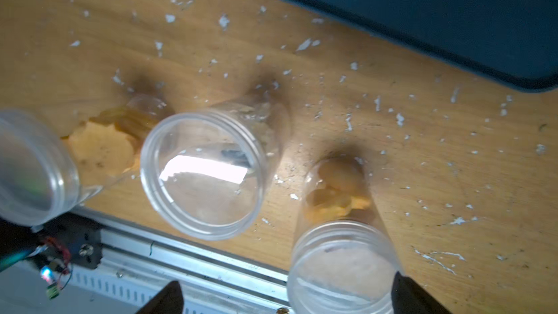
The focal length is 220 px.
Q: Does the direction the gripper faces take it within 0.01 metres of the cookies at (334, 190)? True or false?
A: False
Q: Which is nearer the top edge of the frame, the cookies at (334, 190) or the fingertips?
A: The cookies at (334, 190)
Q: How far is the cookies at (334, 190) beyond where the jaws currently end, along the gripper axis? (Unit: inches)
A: 3.1 inches
